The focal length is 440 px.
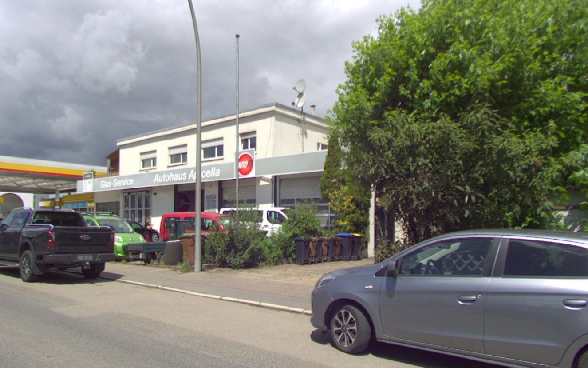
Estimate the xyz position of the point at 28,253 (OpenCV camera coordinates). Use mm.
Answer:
(-6459, 1636, 10102)

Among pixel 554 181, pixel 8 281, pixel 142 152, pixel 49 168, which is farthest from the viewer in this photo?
pixel 49 168

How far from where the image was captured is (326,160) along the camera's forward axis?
811 inches

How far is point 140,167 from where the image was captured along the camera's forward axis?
31.1m

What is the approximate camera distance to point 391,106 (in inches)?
420

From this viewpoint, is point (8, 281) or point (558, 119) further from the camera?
point (8, 281)

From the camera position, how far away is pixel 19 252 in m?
10.6

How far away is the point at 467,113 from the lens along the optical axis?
8.84 metres

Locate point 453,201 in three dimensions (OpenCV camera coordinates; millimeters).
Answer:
(2926, 326, 8547)

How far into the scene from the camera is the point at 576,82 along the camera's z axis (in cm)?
854

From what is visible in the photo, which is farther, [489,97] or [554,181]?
[489,97]

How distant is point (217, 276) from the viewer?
1198 centimetres

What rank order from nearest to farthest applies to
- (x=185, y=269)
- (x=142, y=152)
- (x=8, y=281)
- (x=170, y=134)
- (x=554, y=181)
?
(x=554, y=181) < (x=8, y=281) < (x=185, y=269) < (x=170, y=134) < (x=142, y=152)

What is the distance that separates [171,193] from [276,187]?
8821 millimetres

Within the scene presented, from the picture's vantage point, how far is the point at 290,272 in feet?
43.4

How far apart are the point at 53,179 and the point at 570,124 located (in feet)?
130

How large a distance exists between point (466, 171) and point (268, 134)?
15.9 m

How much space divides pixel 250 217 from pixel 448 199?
663cm

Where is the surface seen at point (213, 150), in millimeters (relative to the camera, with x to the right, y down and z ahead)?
(-5219, -2126, 28204)

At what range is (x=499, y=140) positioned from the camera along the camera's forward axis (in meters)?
7.57

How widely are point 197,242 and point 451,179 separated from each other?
6850 mm

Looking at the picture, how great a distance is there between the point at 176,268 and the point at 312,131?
15.4m

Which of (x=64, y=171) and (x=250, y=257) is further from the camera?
(x=64, y=171)
